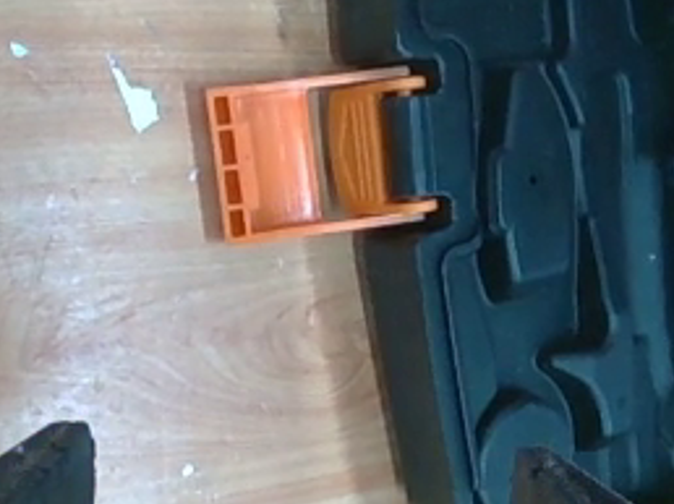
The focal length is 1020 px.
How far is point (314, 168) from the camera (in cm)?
24.3
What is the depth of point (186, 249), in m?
0.239
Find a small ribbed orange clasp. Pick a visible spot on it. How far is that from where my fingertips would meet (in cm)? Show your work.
Where the fingertips would meet: at (298, 463), depth ≈ 14.9 cm
Small ribbed orange clasp: at (314, 150), depth ≈ 24.2 cm
Ahead = object depth − fingertip depth = 24.2 − 14.9 = 9.3 cm
Right of the fingertips ≈ 0.3 cm
Down from the fingertips ≈ -6.2 cm
Total distance = √(ahead² + right² + down²) = √(9.3² + 0.3² + (-6.2)²) = 11.2 cm
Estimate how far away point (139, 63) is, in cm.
22.8
